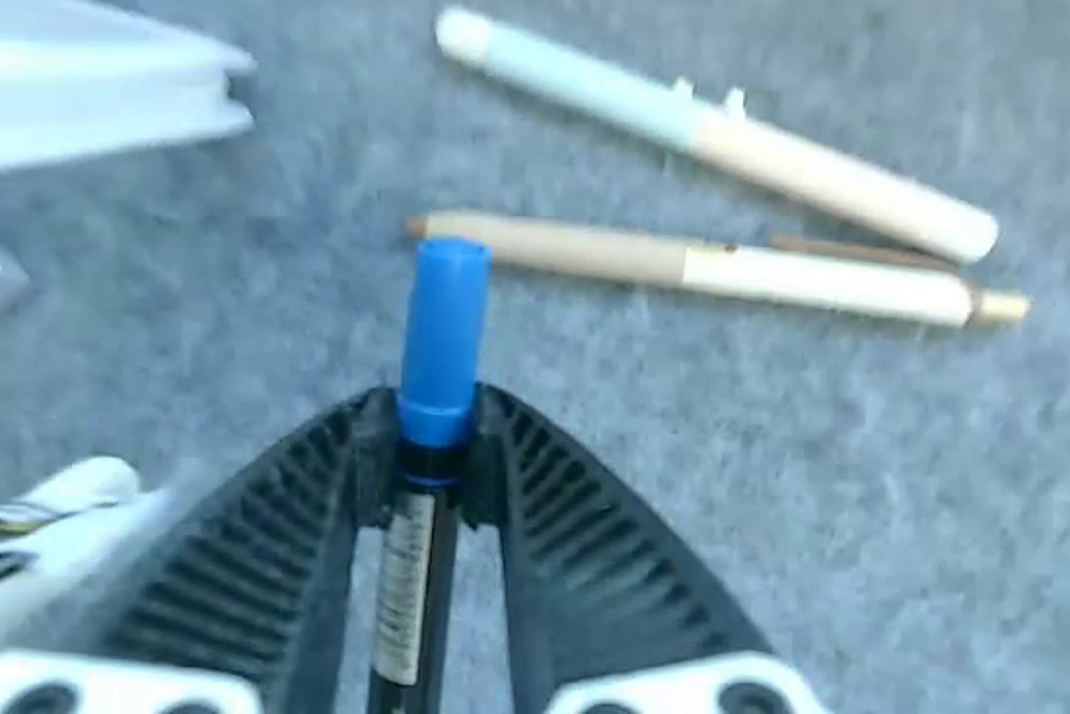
Q: How wide is the blue-capped marker where the fingers would close on it?
A: 10 millimetres.
Q: Along whichever side is longest, how long is the blue-capped marker?
A: 19 millimetres B: 29 millimetres
A: B
Q: Which is the far one, the blue-capped marker or the beige pen?
A: the blue-capped marker B: the beige pen
A: B
